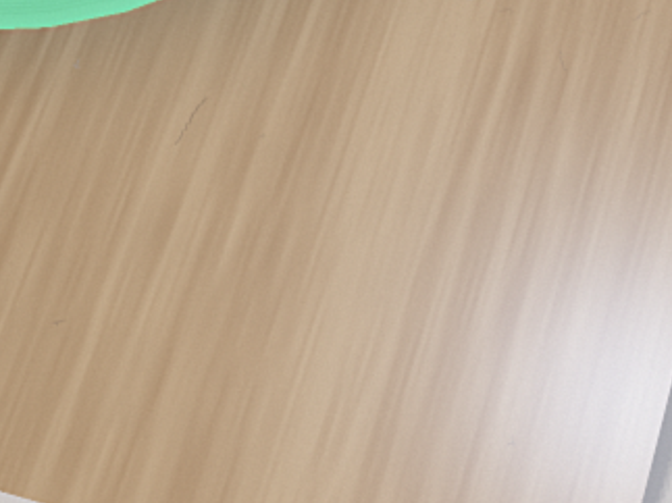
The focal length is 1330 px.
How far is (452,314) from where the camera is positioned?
26.0 cm

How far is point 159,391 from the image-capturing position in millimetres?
267

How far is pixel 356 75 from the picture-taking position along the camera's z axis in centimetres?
27.9

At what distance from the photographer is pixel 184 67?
28.6 cm

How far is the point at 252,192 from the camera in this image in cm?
27.5
